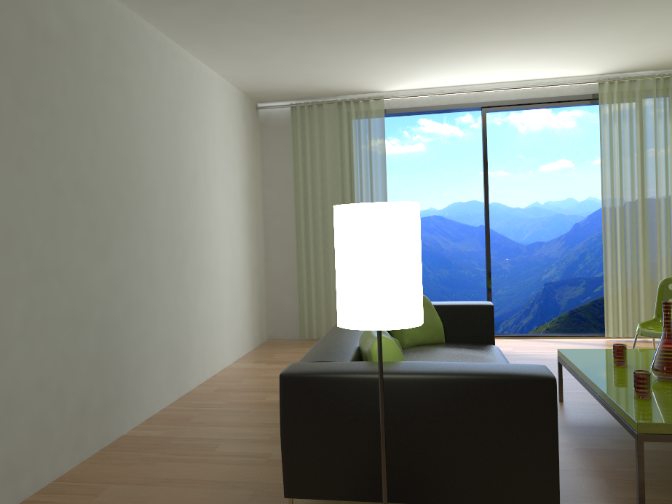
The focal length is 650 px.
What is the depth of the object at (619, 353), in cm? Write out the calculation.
Endpoints: (619, 343), (620, 366)
Physical size ≈ 13.5 cm
Size in pixels = √((620 − 619)² + (366 − 343)²) = 23 px
Depth = focal length × physical size / size in pixels = 650 × 13.5 / 23 = 381.5 cm
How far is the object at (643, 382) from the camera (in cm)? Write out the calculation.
Endpoints: (641, 369), (641, 399)
Physical size ≈ 13.8 cm
Size in pixels = 399 − 369 = 30 px
Depth = focal length × physical size / size in pixels = 650 × 13.8 / 30 = 299.0 cm
